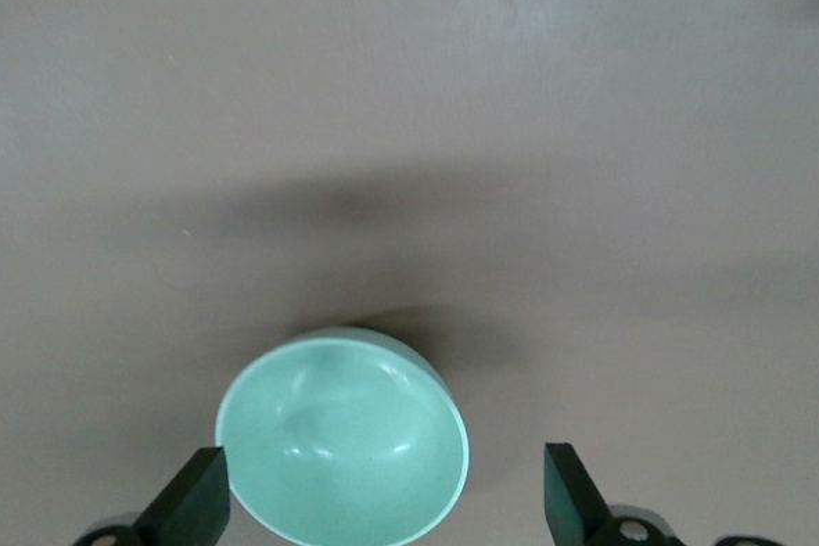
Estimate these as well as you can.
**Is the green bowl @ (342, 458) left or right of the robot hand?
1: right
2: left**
2

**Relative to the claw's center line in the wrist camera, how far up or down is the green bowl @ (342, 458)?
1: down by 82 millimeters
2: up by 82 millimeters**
1

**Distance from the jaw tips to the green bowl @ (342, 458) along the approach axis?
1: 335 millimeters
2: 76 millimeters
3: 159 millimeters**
3

